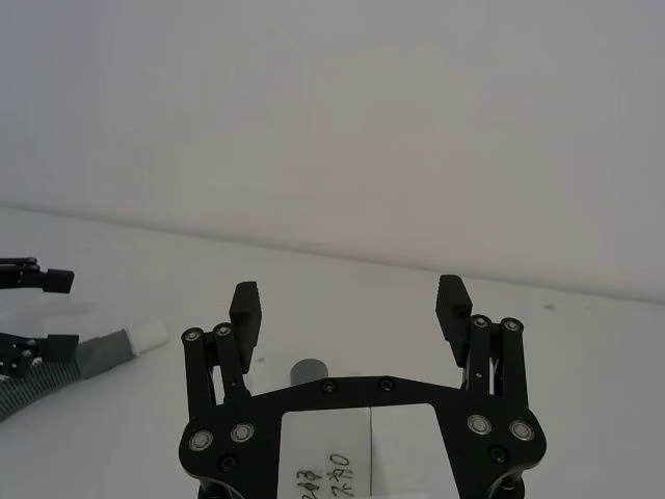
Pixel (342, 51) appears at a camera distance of 33cm.
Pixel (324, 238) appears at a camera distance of 43cm.
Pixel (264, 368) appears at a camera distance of 30cm.
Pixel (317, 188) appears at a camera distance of 40cm.
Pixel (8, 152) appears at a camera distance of 45cm.
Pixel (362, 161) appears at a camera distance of 38cm.
